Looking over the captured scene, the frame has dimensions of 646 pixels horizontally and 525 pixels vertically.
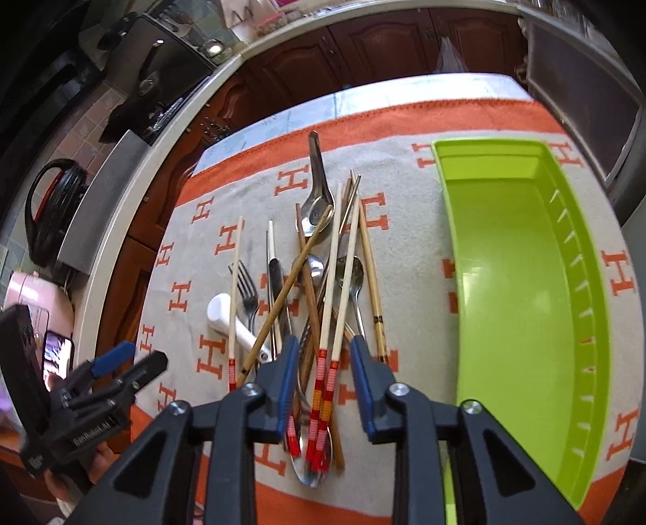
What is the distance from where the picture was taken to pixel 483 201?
0.596ft

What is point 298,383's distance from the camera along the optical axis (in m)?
0.186

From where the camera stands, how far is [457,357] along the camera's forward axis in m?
0.154

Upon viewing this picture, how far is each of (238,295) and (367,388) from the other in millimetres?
209

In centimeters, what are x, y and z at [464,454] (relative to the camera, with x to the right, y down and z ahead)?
(4.3, 5.4, 5.2)

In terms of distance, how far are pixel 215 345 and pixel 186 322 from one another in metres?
0.071

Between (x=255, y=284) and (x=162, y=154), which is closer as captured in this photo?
(x=255, y=284)

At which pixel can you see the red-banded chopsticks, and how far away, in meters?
[319, 381], 0.171 meters

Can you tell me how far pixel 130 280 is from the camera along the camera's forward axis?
1.325 feet

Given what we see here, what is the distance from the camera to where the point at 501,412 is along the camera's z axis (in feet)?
0.400

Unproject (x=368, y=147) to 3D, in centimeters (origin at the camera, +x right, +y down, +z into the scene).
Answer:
(5.3, -15.6, 26.2)

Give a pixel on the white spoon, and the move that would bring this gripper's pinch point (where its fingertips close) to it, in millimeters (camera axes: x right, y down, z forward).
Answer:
[226,315], offset (-97, 0, 99)

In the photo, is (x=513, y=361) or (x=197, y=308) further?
(x=197, y=308)

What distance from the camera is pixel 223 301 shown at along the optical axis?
0.789 feet

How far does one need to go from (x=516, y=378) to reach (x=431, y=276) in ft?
0.350

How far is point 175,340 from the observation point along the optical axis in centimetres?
28.1

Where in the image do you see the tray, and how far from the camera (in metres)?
[521, 307], 0.141 metres

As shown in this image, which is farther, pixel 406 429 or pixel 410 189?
pixel 410 189

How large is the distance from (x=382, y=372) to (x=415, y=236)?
0.144 metres

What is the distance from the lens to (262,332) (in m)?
0.206
